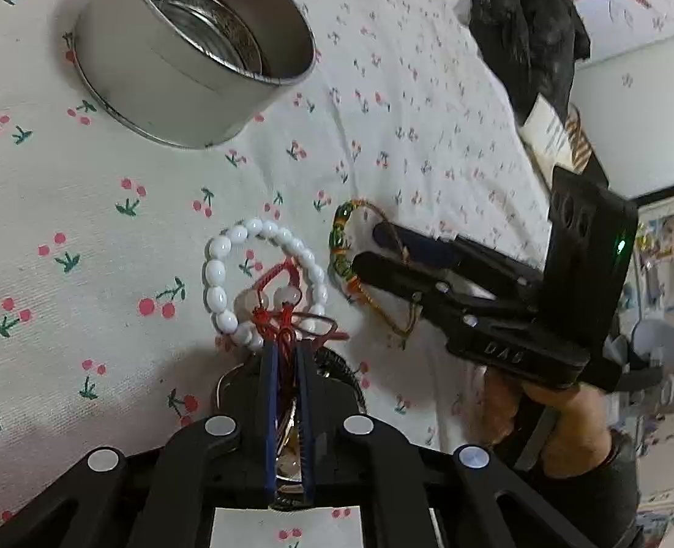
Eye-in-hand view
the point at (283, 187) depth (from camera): 7.0 inches
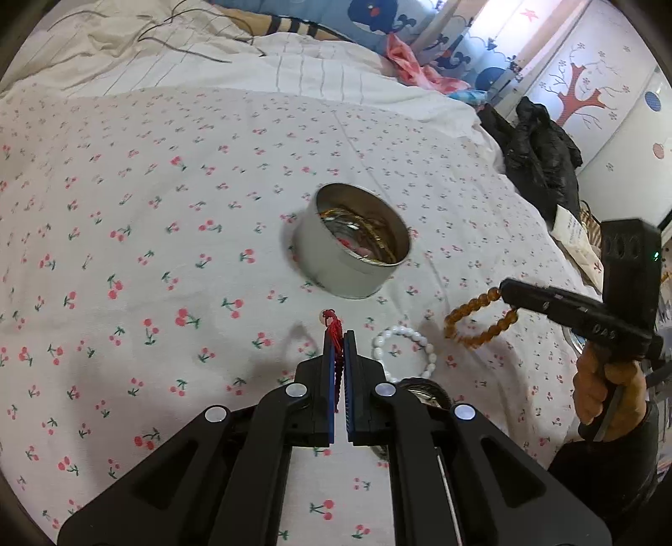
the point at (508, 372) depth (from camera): 9.2 inches
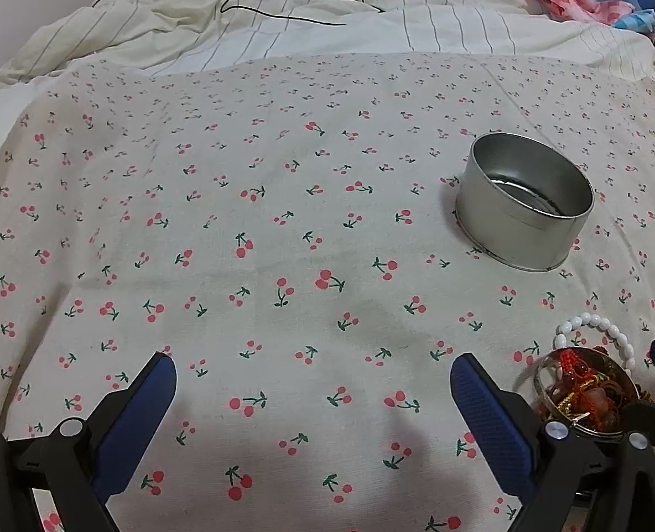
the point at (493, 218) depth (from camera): 7.7 inches
